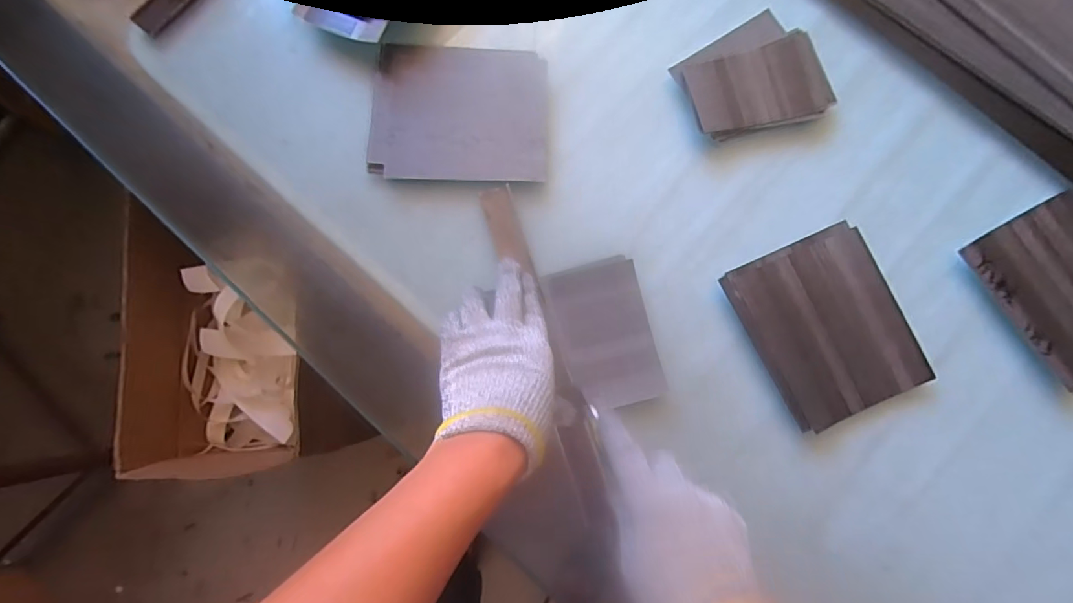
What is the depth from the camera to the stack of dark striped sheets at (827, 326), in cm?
42.9
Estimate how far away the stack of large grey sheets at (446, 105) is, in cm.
46.6
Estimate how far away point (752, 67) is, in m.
0.46
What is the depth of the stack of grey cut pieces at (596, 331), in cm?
42.5
